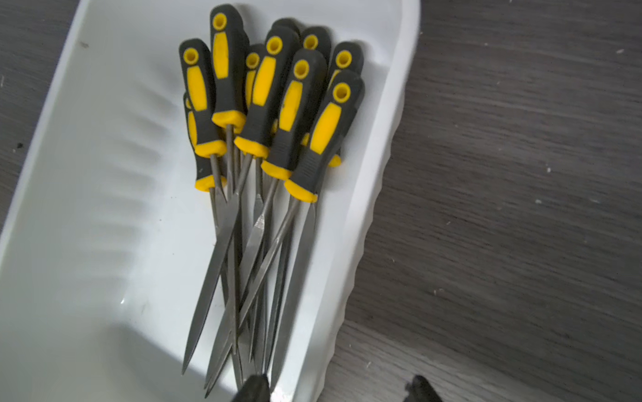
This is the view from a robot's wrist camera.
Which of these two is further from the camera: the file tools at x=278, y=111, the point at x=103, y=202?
The point at x=103, y=202 is deeper.

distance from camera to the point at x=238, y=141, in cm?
The point at x=238, y=141 sits about 16 cm away.

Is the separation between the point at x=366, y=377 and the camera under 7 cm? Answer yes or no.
no

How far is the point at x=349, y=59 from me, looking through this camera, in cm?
16 cm, roughly.

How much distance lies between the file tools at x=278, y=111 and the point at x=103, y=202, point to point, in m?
0.12 m or so.

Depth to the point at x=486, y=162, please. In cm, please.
15 cm or so.

